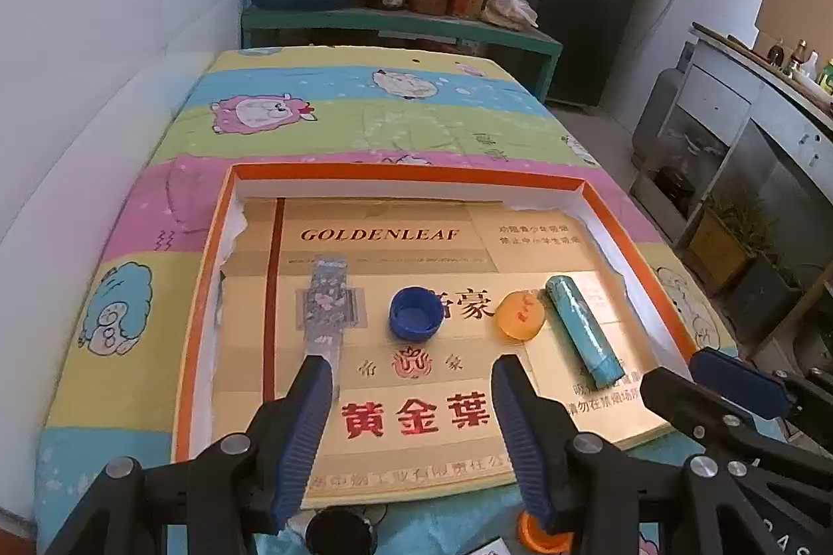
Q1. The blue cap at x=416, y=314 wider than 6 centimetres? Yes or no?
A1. No.

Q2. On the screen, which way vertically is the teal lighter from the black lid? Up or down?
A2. Up.

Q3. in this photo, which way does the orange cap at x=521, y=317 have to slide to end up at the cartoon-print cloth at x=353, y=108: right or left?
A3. Left.

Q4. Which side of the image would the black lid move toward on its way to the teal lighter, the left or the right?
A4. Right.

